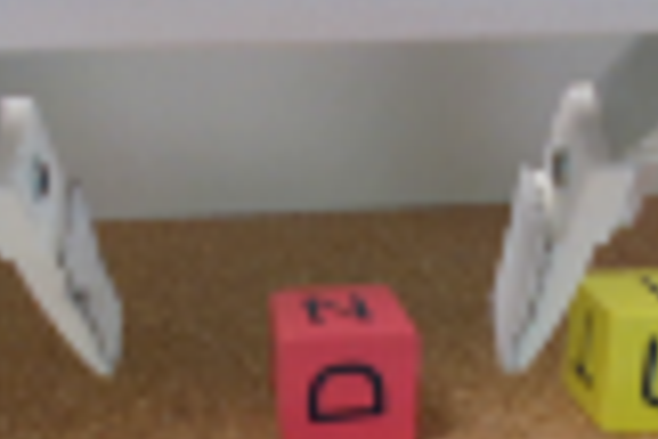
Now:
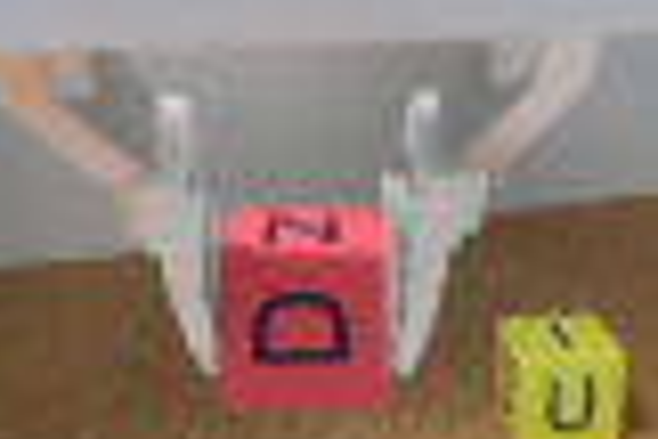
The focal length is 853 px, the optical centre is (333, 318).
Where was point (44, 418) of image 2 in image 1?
[15, 370]
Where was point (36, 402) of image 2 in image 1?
[7, 353]
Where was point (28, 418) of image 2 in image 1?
out of view
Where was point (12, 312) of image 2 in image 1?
out of view
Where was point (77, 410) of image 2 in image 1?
[55, 363]
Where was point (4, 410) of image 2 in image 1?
out of view
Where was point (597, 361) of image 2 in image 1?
out of view
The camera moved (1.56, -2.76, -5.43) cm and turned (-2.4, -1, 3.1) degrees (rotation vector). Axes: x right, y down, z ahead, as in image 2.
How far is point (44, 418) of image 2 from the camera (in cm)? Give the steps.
Same point in image 1: (15, 370)
Lens distortion: small
Corrected for the turn = (15, 370) rotated by (2.4, 1, -3.1) degrees = (35, 351)
Shift in y = 351 − 418 = -67 px
Pixels from centre = 351 − 318 = 33 px
Depth = (focal length × move down − pixels from centre × move ahead) ÷ shift = (853 × (-2.76) − 33 × (-5.43)) ÷ (-67) = (-2354.28 − (-179.19)) ÷ (-67) = -2175.09 ÷ (-67) = 32.5 cm
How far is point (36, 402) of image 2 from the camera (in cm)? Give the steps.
Same point in image 1: (7, 353)
Lens distortion: small
Corrected for the turn = (7, 353) rotated by (2.4, 1, -3.1) degrees = (26, 334)
Shift in y = 334 − 402 = -68 px
Pixels from centre = 334 − 318 = 16 px
Depth = (focal length × move down − pixels from centre × move ahead) ÷ shift = (853 × (-2.76) − 16 × (-5.43)) ÷ (-68) = (-2354.28 − (-86.88)) ÷ (-68) = -2267.4 ÷ (-68) = 33.3 cm
